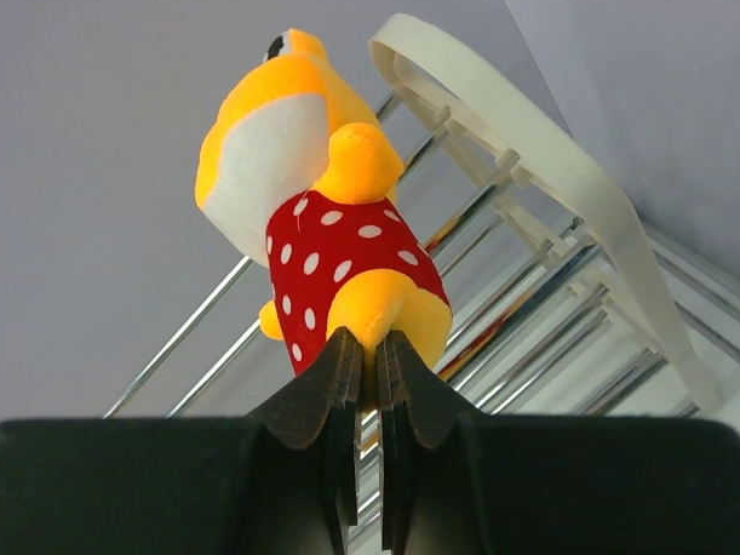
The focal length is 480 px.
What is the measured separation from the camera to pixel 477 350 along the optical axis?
0.197 metres

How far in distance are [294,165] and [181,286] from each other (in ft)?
0.912

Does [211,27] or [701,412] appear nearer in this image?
[211,27]

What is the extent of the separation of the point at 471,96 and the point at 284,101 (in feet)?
0.248

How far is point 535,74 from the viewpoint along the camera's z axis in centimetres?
46.1

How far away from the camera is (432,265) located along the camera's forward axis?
165mm

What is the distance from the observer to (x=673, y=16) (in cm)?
27.0

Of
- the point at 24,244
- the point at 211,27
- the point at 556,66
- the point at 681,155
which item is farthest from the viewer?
the point at 556,66

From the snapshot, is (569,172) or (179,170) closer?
(569,172)

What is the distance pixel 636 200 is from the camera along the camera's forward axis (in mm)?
529

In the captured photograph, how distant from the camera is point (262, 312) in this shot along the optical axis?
239mm

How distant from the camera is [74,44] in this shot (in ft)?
0.968

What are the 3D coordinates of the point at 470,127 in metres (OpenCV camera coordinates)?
(0.052, -0.077, 0.244)

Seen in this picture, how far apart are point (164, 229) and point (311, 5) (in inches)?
8.20

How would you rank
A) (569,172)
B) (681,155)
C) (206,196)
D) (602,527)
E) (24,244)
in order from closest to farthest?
(602,527) < (569,172) < (206,196) < (24,244) < (681,155)

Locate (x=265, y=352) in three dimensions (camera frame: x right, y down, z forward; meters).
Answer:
(-0.116, 0.083, 0.532)

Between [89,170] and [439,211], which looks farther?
[439,211]

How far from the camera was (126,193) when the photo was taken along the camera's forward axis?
0.361 meters

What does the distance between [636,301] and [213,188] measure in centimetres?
19.7

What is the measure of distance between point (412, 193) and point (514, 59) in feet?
0.511

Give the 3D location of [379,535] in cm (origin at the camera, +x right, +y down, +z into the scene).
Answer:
(1.1, 30.8, 57.0)

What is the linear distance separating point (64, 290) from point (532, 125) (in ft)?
1.255

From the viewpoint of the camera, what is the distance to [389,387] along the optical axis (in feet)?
0.306
